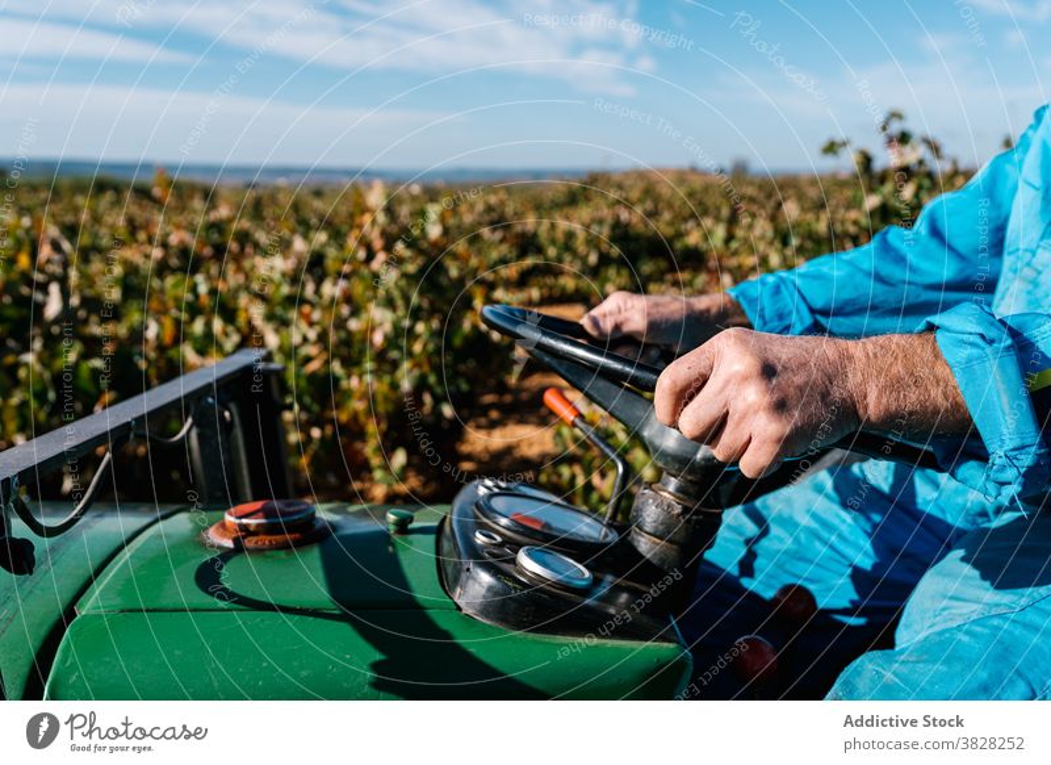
Estimate the true distance between the steering wheel @ 640,416 and the fuel cap @ 268,525. [inches] Leave out the unit.

12.2

Measure longest side of the fuel cap @ 268,525. [inches] Leave out the unit.

3.8

